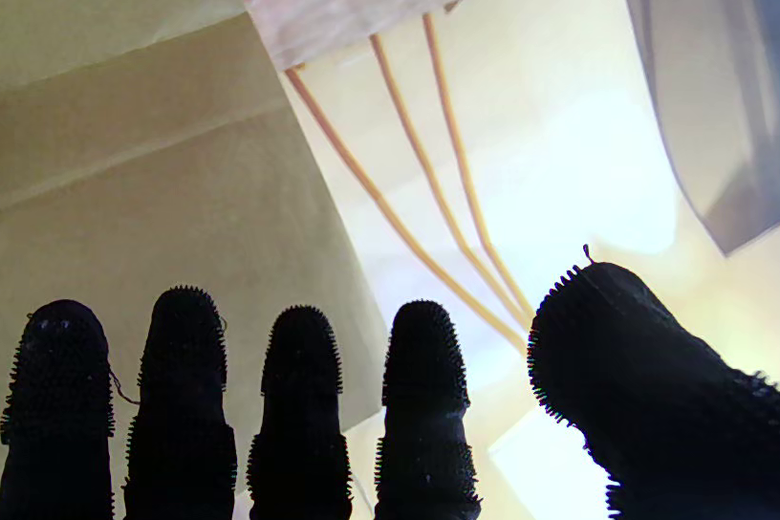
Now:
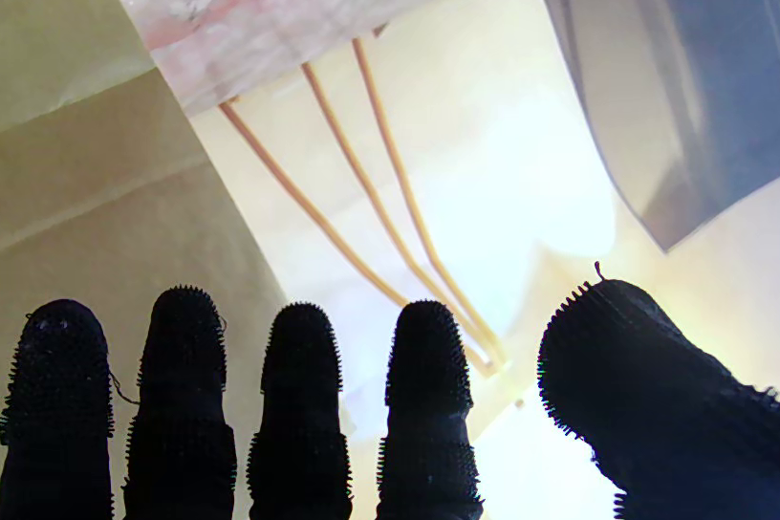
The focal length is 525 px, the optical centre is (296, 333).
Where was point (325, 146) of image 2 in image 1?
[386, 121]
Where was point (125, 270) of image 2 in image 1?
[205, 205]
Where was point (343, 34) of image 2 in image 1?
[415, 7]
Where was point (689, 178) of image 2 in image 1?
[758, 182]
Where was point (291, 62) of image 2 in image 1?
[361, 32]
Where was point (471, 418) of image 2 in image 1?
[512, 403]
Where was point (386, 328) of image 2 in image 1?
hidden
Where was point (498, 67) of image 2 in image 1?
[569, 53]
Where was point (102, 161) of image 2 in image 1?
[190, 97]
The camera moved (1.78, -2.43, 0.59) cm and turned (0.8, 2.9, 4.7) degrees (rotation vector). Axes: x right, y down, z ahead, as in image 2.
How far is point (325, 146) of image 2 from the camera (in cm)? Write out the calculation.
Match in image 1: (386, 121)
Lens distortion: small
With the camera's turn undone = (386, 121) rotated by (-0.8, -2.9, -4.7) degrees = (341, 125)
Disparity in y = 125 - 146 = -21 px
Pixels from centre = 125 - 333 = -208 px
Depth = (focal length · move down - pixels from centre · move ahead) / disparity = (525 · (-2.43) - (-208) · 0.59) / (-21) = (-1275.75 - (-122.72)) / (-21) = -1153.03 / (-21) = 54.9 cm
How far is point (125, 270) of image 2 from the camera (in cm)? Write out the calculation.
Match in image 1: (205, 205)
Lens distortion: small
With the camera's turn undone = (205, 205) rotated by (-0.8, -2.9, -4.7) degrees = (168, 220)
Disparity in y = 220 - 270 = -50 px
Pixels from centre = 220 - 333 = -113 px
Depth = (focal length · move down - pixels from centre · move ahead) / disparity = (525 · (-2.43) - (-113) · 0.59) / (-50) = (-1275.75 - (-66.67)) / (-50) = -1209.08 / (-50) = 24.2 cm
